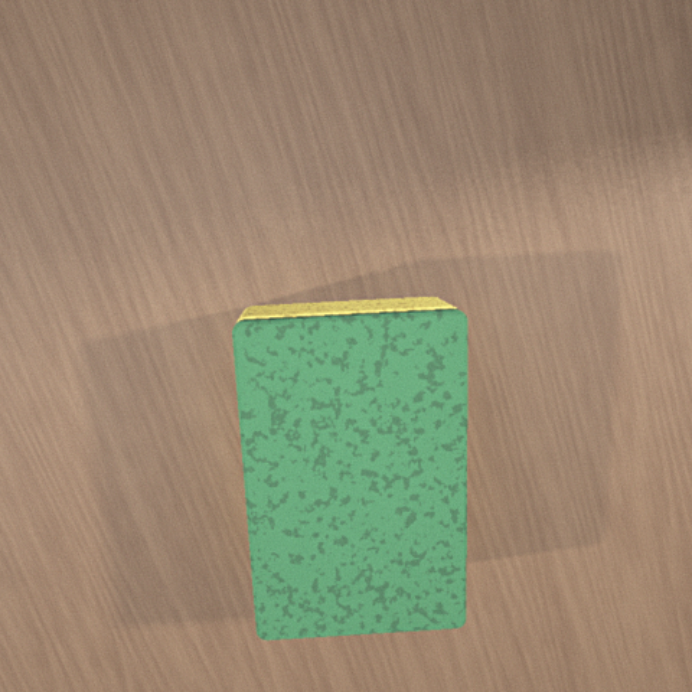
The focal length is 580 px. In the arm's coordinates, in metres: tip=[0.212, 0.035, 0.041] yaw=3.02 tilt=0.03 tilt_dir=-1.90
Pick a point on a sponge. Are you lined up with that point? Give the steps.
Sponge: pixel (355, 464)
Where the gripper would land: (343, 447)
Gap right in the picture ≈ 0.004 m
Gap up in the picture ≈ -0.005 m
Picture right, in the arm's axes = (cos(yaw), sin(yaw)) = (cos(3.02), sin(3.02)) = (-0.993, 0.121)
Picture up, in the arm's axes = (-sin(yaw), cos(yaw)) = (-0.121, -0.993)
Move = gap right × picture right + gap up × picture up = 0.004 × (-0.993, 0.121) + (-0.005) × (-0.121, -0.993) = (-0.003, 0.005) m
Target = tip + move = (0.212, 0.035) + (-0.003, 0.005) = (0.209, 0.040) m
Length of the move = √((-0.003)² + 0.005²) = 0.006 m
Lined up (within 0.02 m)? 0.006 < 0.02, so yes
